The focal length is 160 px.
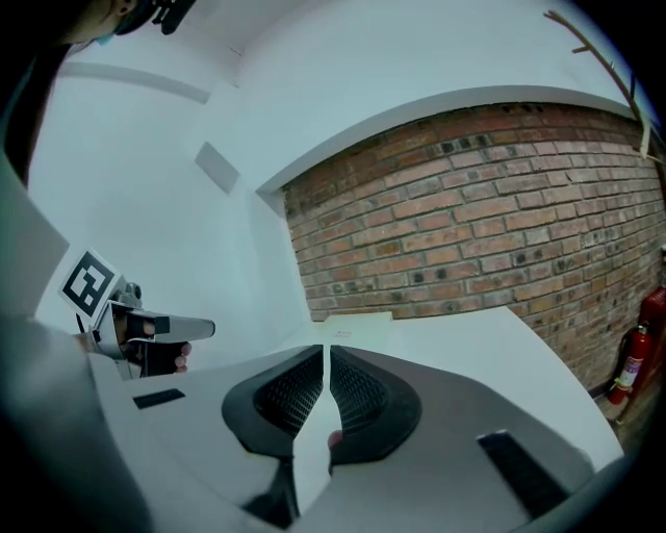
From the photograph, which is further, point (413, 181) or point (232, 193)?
point (232, 193)

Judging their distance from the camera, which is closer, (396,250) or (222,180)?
(396,250)

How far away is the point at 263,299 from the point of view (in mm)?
583

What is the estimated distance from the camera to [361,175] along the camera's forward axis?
0.542 m

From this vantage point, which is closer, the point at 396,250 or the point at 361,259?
the point at 396,250

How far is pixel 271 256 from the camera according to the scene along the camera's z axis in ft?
2.110

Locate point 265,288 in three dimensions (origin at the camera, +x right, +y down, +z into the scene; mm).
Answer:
(-264, 94, 598)

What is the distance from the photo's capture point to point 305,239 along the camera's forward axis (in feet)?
2.301

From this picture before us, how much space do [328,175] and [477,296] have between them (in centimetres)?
71.2

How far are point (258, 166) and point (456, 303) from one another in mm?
934

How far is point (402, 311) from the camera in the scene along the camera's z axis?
0.535 m

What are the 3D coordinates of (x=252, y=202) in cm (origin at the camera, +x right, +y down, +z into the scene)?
(-34.1, -27.0, 60.8)

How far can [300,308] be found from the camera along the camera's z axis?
2.344 ft

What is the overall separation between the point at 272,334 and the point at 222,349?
198 millimetres

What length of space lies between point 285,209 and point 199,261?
450mm

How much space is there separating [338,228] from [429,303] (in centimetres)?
43.6

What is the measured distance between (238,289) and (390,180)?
701 millimetres

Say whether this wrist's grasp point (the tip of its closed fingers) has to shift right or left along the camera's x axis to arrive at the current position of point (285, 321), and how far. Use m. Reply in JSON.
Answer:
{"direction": "left", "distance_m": 0.191}

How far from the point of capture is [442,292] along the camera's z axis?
46.1cm

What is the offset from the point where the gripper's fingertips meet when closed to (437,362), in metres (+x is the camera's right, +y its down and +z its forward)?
(0.248, 0.169, 0.180)

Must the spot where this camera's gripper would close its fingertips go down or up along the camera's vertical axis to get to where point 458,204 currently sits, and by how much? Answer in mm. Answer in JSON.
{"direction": "up", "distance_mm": 247}

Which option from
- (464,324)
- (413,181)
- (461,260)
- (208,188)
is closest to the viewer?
(464,324)

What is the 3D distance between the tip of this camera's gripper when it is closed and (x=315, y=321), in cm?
66.5

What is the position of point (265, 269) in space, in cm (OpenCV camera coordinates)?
(-26.9, 1.5, 61.3)

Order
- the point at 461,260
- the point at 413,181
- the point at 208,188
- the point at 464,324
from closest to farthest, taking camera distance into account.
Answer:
1. the point at 464,324
2. the point at 461,260
3. the point at 413,181
4. the point at 208,188

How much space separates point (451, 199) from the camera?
0.414 m

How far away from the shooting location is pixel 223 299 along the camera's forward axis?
1.751 feet
